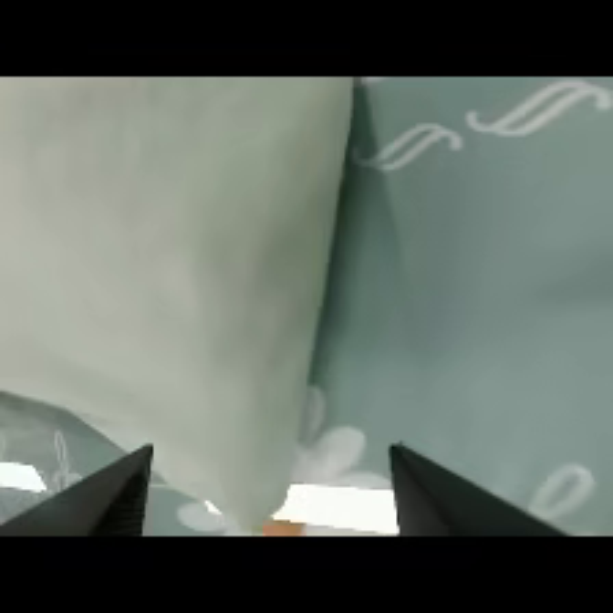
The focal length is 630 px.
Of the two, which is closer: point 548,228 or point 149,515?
point 548,228

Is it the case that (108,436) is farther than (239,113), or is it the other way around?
(108,436)

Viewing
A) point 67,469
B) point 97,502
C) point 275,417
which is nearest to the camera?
point 97,502

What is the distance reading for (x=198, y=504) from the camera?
0.285 metres

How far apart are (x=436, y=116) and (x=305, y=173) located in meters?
0.039

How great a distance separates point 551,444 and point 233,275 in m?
0.108

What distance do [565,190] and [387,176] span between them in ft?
0.157

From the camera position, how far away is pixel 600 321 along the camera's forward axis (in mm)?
160

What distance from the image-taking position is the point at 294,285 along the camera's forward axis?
7.93 inches

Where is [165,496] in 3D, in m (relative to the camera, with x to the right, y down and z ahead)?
(-0.048, 0.074, 0.297)

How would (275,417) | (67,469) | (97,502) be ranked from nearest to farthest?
(97,502)
(275,417)
(67,469)

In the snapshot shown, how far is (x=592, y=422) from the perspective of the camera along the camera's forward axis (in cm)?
16.8

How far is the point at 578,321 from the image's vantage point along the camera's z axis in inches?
6.41

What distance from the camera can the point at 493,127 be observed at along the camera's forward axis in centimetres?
16.1

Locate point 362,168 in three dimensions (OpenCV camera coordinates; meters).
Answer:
(0.029, -0.051, 0.186)

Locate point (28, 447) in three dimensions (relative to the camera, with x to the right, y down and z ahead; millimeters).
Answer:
(-118, 53, 311)

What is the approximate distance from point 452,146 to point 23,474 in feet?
0.872

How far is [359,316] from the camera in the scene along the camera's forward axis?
202 millimetres

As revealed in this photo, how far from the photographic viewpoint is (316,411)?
226mm

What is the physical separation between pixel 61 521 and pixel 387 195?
124 millimetres

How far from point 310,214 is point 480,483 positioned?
98 mm

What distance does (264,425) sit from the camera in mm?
225
